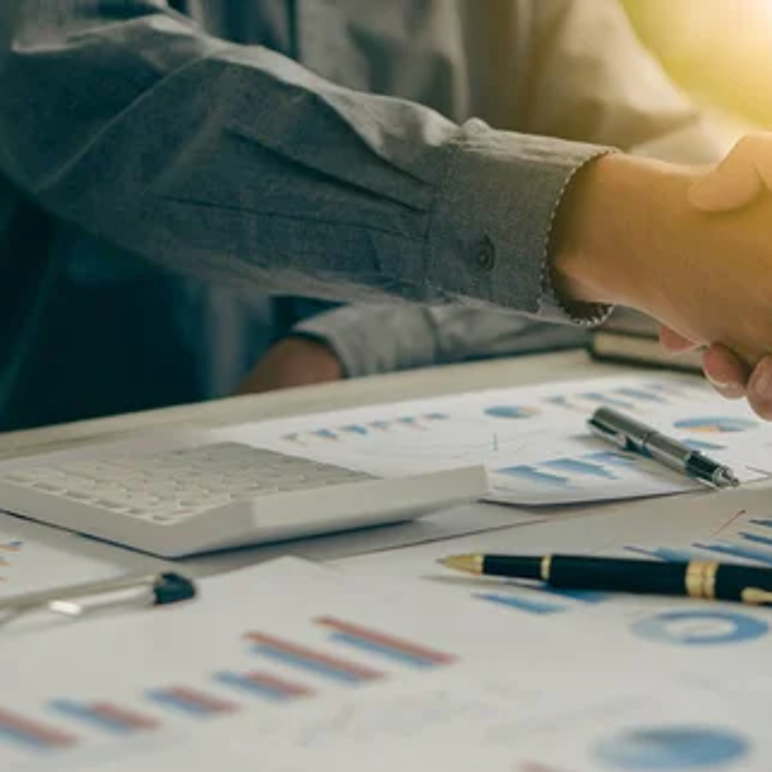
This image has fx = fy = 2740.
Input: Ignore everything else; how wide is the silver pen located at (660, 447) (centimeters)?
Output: 0.9 centimeters
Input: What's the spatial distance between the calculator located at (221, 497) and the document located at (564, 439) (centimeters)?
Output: 18.9 centimeters
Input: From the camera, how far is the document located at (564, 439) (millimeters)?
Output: 1050 millimeters
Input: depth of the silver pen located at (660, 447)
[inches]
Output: 39.7 inches
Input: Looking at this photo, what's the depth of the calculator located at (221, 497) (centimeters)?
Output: 89.7 centimeters
